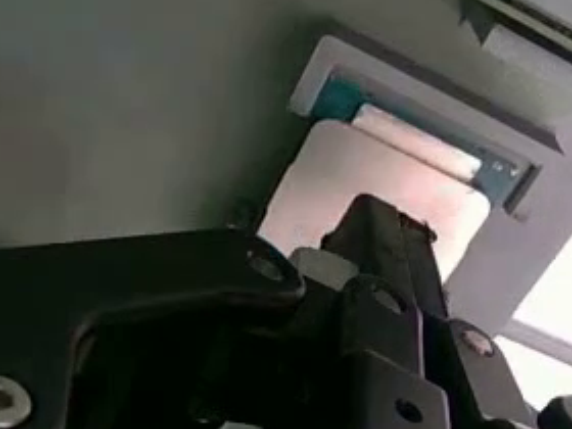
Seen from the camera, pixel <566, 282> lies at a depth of 0.203 m.
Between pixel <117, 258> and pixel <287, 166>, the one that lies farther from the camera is pixel <287, 166>.
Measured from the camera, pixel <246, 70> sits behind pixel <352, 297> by 0.061 m.
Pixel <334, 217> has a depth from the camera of 0.177 m.
